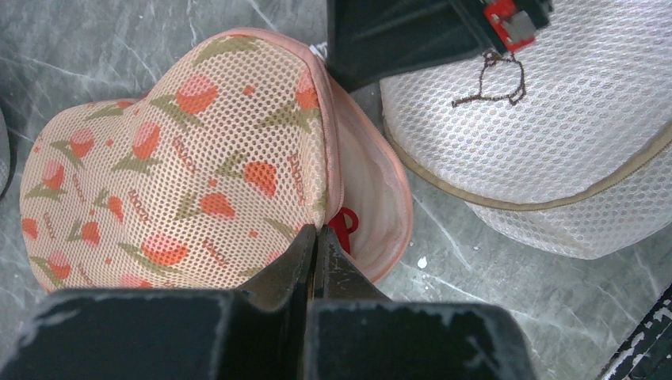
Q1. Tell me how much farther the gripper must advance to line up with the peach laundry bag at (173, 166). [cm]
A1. 4.6 cm

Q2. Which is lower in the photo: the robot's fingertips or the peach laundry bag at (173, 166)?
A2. the robot's fingertips

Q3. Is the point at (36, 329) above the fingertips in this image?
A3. nope

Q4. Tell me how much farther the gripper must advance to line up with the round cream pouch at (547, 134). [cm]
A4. 5.5 cm

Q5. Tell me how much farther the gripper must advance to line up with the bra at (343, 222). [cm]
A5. 1.3 cm

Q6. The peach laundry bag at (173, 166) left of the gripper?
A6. yep

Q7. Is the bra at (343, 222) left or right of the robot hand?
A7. right

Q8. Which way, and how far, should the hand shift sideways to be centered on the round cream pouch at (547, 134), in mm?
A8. right by 116 mm

